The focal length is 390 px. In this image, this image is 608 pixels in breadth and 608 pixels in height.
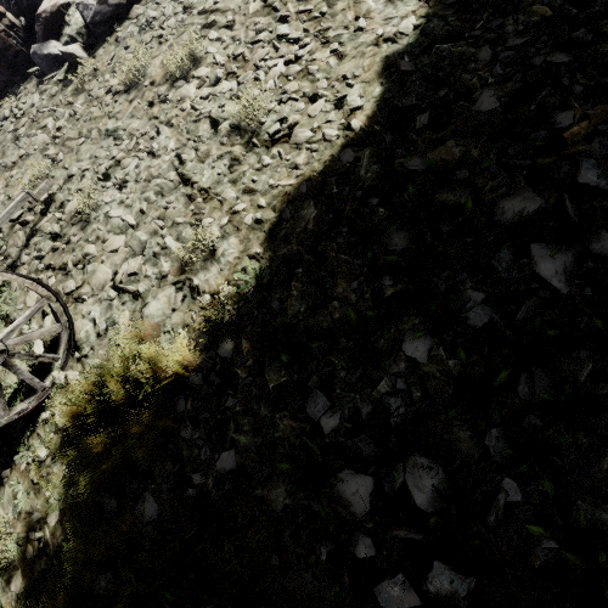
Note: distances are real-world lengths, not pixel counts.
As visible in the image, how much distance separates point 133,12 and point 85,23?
679 mm

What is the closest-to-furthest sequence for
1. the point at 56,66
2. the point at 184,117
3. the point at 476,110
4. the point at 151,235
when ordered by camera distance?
the point at 476,110, the point at 151,235, the point at 184,117, the point at 56,66

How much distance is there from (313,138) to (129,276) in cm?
193

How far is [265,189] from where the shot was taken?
9.85 ft

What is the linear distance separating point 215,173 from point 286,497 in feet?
8.30

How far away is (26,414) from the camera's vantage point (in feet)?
10.2

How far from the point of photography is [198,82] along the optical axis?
146 inches

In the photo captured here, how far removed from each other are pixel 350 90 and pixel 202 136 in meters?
1.42

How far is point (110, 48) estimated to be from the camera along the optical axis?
475 centimetres

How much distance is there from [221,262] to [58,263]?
77.5 inches

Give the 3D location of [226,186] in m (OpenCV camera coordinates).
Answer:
(-0.65, -0.99, 3.18)

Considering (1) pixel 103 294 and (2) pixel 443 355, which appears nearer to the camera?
(2) pixel 443 355

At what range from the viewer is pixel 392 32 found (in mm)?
2976

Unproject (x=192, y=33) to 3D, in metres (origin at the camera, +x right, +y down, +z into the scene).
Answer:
(-1.14, -2.75, 3.77)

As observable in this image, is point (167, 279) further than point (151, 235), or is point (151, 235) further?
point (151, 235)

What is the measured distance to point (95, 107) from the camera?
14.5 feet

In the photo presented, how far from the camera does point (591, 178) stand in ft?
6.69

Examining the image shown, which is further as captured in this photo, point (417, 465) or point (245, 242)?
point (245, 242)

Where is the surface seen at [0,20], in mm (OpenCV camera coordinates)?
(-4128, -3861, 4970)

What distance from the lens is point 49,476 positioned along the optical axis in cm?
303

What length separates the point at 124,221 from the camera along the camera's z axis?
140 inches

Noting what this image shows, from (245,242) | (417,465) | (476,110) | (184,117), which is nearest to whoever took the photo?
(417,465)

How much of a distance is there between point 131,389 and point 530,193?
281 centimetres
